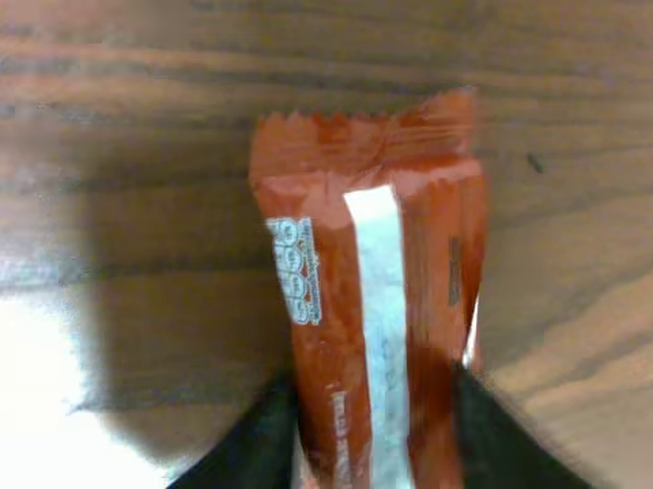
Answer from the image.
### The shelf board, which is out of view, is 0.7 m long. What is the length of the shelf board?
0.7 m

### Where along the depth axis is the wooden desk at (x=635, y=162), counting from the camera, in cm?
11.9

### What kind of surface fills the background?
A brown wood-grain surface

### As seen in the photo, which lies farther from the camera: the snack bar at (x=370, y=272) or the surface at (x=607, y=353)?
surface at (x=607, y=353)

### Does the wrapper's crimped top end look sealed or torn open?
The crimped top end looks sealed.

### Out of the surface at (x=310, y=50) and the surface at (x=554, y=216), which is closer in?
surface at (x=310, y=50)

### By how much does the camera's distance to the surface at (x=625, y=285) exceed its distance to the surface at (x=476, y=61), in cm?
2.7

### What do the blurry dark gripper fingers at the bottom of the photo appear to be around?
They appear to be on either side of a reddish-brown wrapped packet with a pale stripe.

